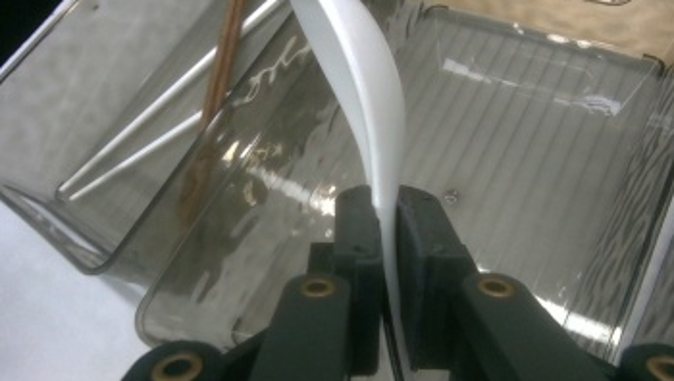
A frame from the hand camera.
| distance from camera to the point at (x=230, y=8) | 31.6 centimetres |
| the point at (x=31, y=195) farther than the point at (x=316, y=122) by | 3.7 centimetres |
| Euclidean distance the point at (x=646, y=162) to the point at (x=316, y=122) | 16.1 centimetres |
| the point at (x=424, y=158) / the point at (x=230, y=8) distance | 19.1 centimetres |
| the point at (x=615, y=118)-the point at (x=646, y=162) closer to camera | The point at (x=646, y=162) |
